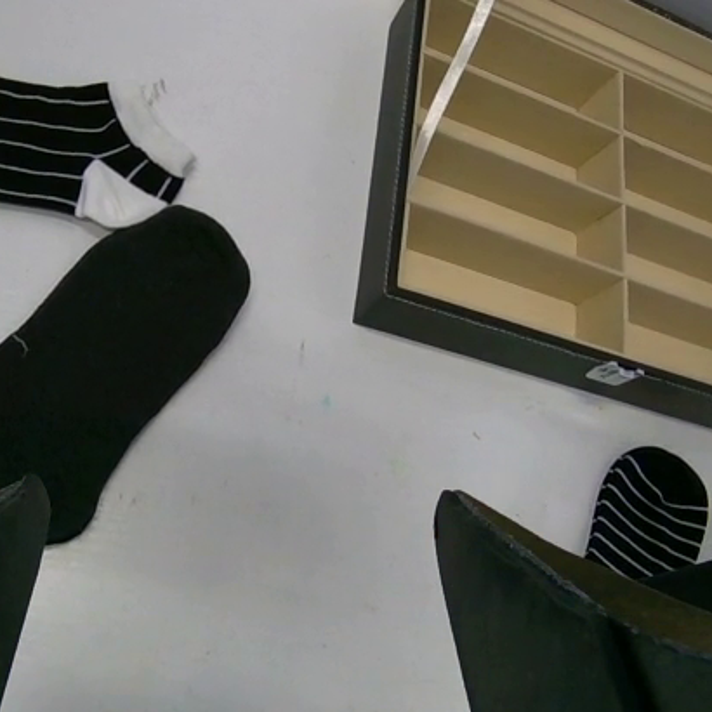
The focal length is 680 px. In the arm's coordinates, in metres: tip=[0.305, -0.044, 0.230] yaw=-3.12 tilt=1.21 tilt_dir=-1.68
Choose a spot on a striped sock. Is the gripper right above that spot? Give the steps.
Striped sock: pixel (653, 502)
Spot straight below the gripper: (118, 575)
Offset right in the picture: about 0.349 m
Offset up in the picture: about 0.059 m
Picture right, in the arm's axes = (cos(yaw), sin(yaw)) = (cos(-3.12), sin(-3.12)) = (-1.000, -0.022)
Picture up, in the arm's axes = (-sin(yaw), cos(yaw)) = (0.022, -1.000)
Move = offset right * picture right + offset up * picture up = 0.349 * (-1.000, -0.022) + 0.059 * (0.022, -1.000) = (-0.348, -0.067) m
Goal = tip + move = (0.305, -0.044) + (-0.348, -0.067) = (-0.043, -0.111) m
Distance to move = sqrt((-0.348)^2 + (-0.067)^2) = 0.354 m
Lined up (within 0.02 m)? 0.354 >= 0.02, so no
